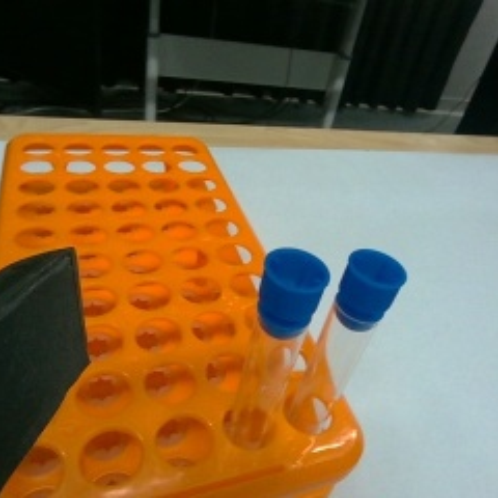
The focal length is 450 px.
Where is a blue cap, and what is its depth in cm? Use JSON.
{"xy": [295, 272], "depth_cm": 11.3}
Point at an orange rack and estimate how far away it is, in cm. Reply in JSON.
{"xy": [125, 198], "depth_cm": 24.6}
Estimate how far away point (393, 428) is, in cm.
21.9
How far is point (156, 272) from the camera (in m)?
0.204
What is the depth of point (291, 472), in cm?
14.6
